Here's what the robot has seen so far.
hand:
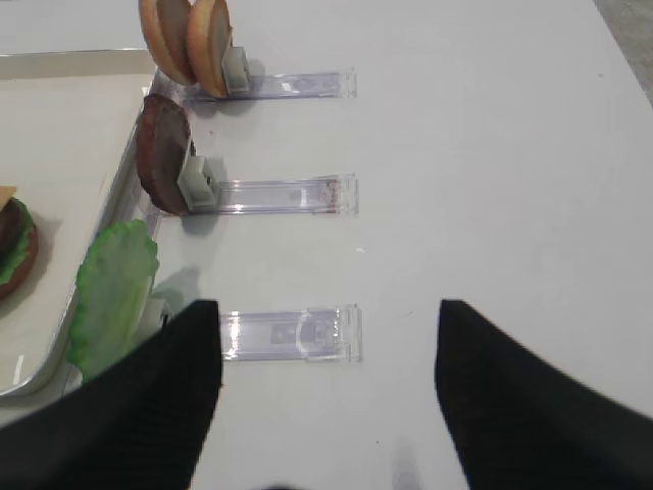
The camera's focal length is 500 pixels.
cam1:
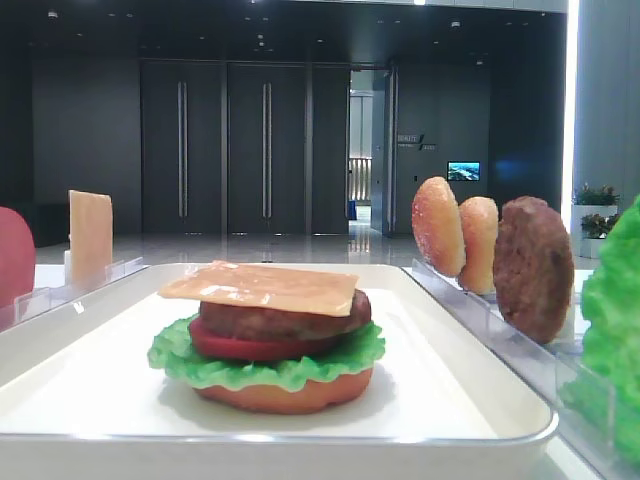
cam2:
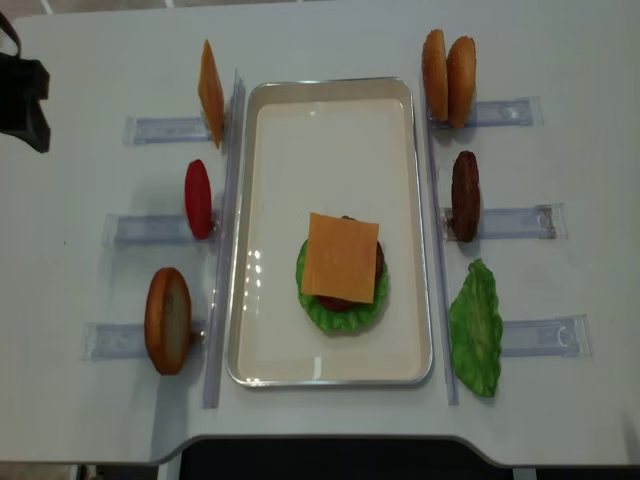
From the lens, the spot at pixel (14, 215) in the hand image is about 13.0 inches away.
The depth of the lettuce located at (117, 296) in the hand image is 10.1 inches.
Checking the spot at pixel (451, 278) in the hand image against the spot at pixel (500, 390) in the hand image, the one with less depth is the spot at pixel (500, 390) in the hand image.
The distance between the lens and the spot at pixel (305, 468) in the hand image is 10.5 inches.
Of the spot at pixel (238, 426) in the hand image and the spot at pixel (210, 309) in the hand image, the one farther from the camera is the spot at pixel (238, 426) in the hand image.
